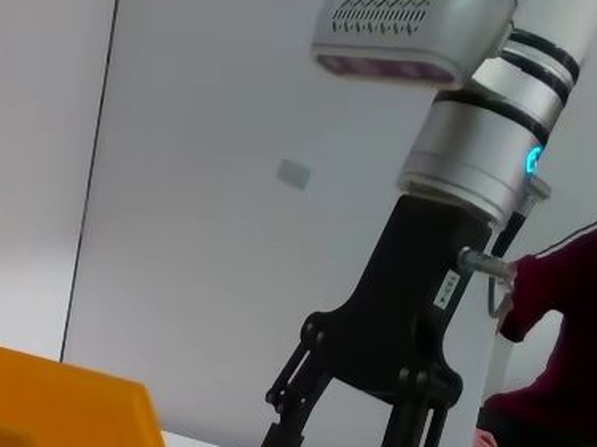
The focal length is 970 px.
**Question:** How far is the pale wall near (191, 118) from pixel (7, 261)? Tell me briefly.
**Answer:** roughly 226 millimeters

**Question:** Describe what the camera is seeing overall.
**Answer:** A robot arm with a silver wrist and a black two-fingered gripper is seen at a tilt in front of a pale wall. Part of someone or something in dark red clothing shows at the right edge. A bright orange object fills the lower left corner.

**Question:** Let me know the depth of pixel (7, 261). Tell me briefly.
**Answer:** Looks like 800 millimeters.

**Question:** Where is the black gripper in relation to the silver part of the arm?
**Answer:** The black gripper is attached to the end of the silver part of the arm.

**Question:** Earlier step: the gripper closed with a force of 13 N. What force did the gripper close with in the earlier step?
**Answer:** The gripper closed with a force of 13 N.

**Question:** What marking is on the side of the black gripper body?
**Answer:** A small white label with dark print

**Question:** the depth at the pale wall near (191, 118)? Answer in a sentence.
**Answer:** The pale wall near (191, 118) sits about 915 millimeters away.

